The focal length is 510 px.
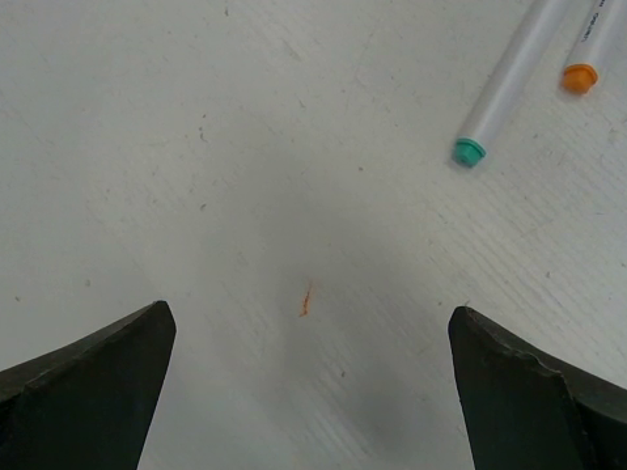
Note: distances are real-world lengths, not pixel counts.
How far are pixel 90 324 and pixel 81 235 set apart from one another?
0.042 meters

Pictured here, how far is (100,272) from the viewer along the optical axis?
24.0 cm

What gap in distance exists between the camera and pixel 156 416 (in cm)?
22.7

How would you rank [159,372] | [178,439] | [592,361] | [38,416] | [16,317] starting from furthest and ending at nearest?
[16,317] → [178,439] → [592,361] → [159,372] → [38,416]

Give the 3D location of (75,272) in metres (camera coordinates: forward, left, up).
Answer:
(0.243, 0.112, -0.018)

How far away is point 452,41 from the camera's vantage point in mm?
217

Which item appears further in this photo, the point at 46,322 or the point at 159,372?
the point at 46,322

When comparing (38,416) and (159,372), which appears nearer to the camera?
(38,416)

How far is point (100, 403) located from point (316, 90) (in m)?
0.162

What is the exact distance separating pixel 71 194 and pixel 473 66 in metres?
0.191

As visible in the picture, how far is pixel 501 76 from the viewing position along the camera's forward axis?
20.6 centimetres

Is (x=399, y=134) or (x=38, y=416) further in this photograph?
(x=399, y=134)

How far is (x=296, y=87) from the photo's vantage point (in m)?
0.229

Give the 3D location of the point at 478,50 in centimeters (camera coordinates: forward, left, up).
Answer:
(21.4, -6.9, 7.7)

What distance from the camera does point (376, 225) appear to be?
21.5cm

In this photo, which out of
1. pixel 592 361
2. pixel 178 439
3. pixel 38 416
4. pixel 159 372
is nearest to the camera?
pixel 38 416

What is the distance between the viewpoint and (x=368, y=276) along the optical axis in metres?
0.214

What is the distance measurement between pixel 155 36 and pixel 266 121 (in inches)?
2.76

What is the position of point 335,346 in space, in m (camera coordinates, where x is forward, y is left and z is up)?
(0.214, -0.009, -0.047)

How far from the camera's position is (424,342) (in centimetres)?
20.6

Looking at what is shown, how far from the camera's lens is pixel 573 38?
0.206 meters

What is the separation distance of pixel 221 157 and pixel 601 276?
0.166m

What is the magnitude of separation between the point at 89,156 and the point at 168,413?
4.92 inches
